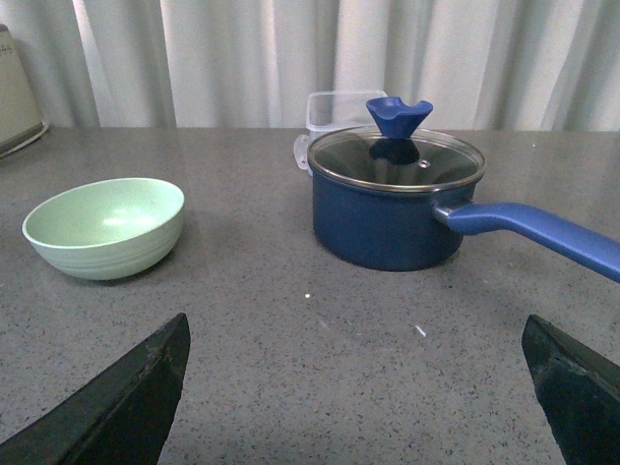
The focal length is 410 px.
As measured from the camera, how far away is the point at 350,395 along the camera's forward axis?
0.865 ft

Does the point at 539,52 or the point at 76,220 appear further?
the point at 539,52

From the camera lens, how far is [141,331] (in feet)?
1.036

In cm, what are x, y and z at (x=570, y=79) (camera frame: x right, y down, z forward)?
(48.5, -28.4, 74.0)

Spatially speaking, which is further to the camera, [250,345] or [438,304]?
[438,304]

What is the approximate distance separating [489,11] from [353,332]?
61.9 cm

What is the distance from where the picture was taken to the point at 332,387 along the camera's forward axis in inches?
10.61

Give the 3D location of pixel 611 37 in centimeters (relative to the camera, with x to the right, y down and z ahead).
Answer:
(54.1, -35.1, 71.4)

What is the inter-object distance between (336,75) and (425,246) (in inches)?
18.50

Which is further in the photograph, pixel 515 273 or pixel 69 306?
pixel 515 273

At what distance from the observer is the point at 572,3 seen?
651 millimetres

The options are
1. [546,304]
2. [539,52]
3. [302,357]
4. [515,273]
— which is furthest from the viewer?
[539,52]

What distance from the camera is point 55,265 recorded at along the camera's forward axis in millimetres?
338

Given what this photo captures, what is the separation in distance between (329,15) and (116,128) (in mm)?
452

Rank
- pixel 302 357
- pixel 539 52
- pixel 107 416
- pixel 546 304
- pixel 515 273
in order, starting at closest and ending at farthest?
pixel 107 416 < pixel 302 357 < pixel 546 304 < pixel 515 273 < pixel 539 52

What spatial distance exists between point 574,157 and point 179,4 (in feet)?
2.294

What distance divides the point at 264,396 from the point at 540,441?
0.169 metres

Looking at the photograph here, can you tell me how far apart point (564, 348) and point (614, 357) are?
273 mm

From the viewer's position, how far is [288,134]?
737 mm

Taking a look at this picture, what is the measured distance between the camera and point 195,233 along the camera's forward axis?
17.41 inches

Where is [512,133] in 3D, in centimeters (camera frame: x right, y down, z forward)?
(37.6, -18.3, 74.1)

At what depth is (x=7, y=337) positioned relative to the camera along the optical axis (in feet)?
1.022

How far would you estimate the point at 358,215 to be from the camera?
35.6cm
